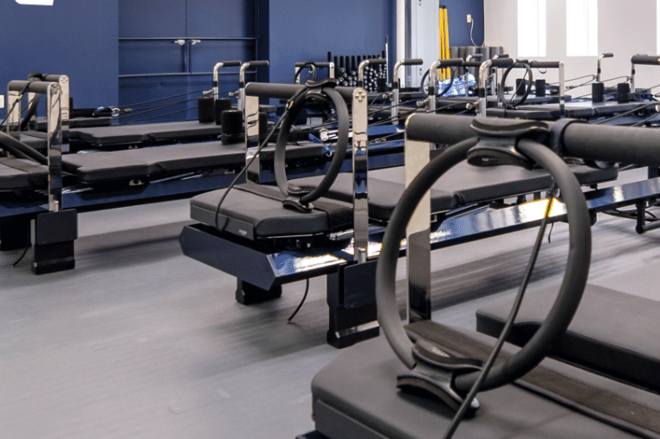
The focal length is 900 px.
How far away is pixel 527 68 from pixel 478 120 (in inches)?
286

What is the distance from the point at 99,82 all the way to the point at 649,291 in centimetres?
1143

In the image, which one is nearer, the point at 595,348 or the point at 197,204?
the point at 595,348

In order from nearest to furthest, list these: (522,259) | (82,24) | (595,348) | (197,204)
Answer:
(595,348) < (197,204) < (522,259) < (82,24)

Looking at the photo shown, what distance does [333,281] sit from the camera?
3.34 m

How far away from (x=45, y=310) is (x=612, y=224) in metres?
3.27

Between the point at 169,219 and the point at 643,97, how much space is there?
5.12 m

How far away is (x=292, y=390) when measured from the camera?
295 cm

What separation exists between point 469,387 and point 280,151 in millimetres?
2104

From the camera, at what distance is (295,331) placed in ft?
11.8

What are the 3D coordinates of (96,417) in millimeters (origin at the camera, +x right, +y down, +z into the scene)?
(-667, 583, 2839)

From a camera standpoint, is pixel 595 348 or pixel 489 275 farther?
pixel 489 275

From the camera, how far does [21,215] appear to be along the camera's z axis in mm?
4929

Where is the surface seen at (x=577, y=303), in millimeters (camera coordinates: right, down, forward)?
(335, 115, 1187)

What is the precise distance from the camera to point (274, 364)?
10.6 feet

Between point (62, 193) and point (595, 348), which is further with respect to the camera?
point (62, 193)

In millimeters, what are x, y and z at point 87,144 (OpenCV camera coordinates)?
(-1672, -538, 6791)

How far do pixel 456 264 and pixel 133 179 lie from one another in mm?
1798

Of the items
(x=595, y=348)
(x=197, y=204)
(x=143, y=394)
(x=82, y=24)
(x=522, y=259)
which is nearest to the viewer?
(x=595, y=348)

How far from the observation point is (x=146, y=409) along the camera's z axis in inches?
113

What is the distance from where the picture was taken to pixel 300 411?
2761 millimetres

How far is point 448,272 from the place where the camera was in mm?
4442

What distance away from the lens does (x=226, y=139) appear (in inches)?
230
